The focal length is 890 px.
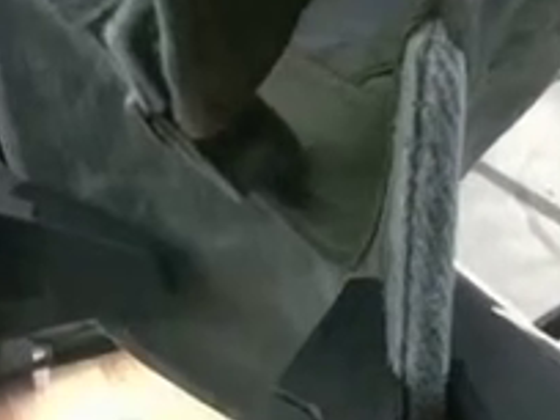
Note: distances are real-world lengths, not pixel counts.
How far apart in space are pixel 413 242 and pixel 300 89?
4.1 cm

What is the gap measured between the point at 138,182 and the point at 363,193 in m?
0.050

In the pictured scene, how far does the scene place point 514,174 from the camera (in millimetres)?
2940

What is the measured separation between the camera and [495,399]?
7.4 cm

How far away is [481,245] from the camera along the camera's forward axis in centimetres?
251.2

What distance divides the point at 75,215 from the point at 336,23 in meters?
0.070

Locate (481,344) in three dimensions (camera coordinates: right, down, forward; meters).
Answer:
(0.019, 0.013, 0.085)

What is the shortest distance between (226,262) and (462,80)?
0.070m

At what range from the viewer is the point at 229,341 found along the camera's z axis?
0.146 m

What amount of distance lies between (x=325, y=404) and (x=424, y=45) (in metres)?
0.032

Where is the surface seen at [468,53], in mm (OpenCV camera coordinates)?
(17, -15, 81)

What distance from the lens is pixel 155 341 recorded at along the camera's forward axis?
15.5 centimetres

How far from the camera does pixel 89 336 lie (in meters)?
0.650

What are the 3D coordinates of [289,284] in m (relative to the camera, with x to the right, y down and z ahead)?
(0.002, 0.011, 0.134)

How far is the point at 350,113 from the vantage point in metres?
0.111

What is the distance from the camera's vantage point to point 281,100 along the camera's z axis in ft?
0.383

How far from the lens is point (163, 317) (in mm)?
153
